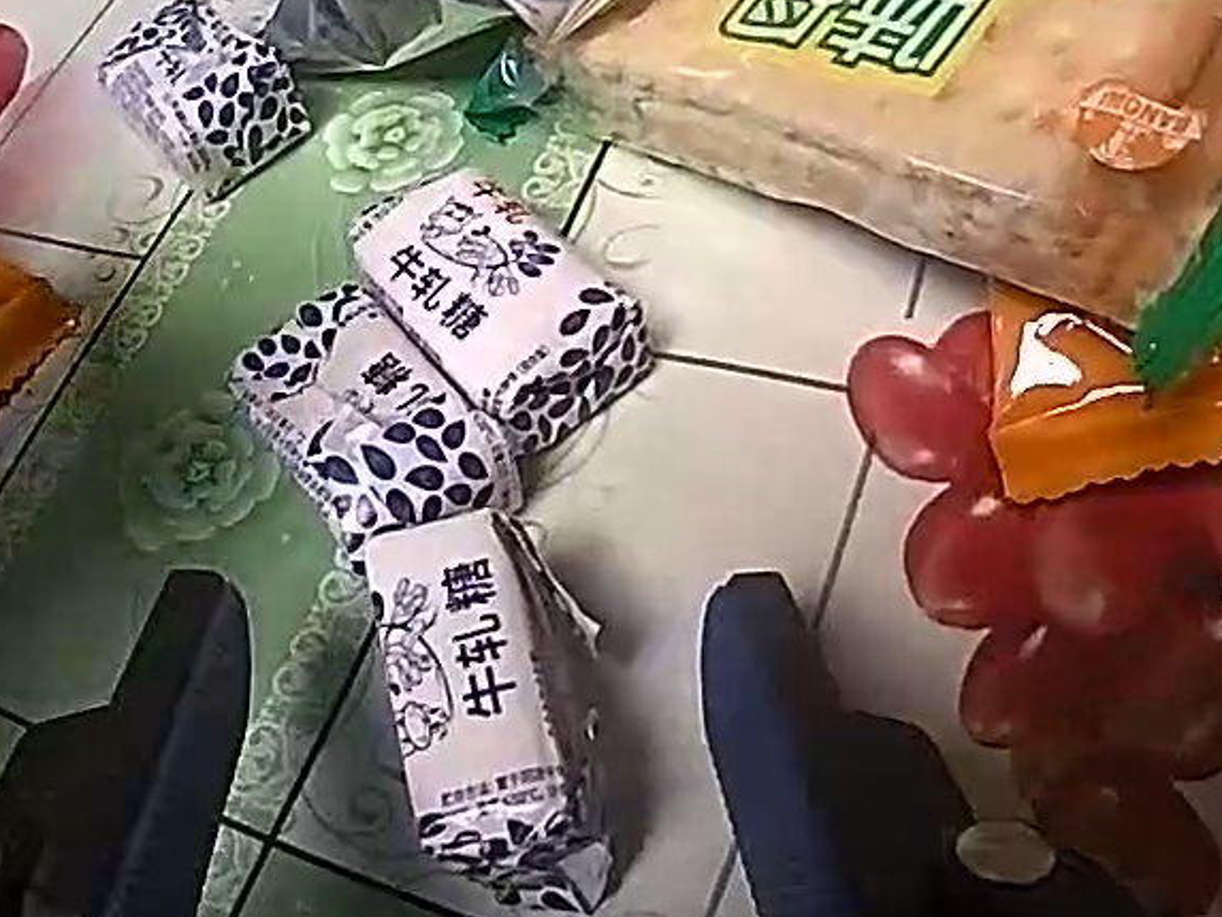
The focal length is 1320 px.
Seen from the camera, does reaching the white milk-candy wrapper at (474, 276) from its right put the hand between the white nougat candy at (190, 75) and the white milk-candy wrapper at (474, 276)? No.
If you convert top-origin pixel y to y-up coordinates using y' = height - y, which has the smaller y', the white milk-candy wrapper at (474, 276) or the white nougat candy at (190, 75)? The white milk-candy wrapper.
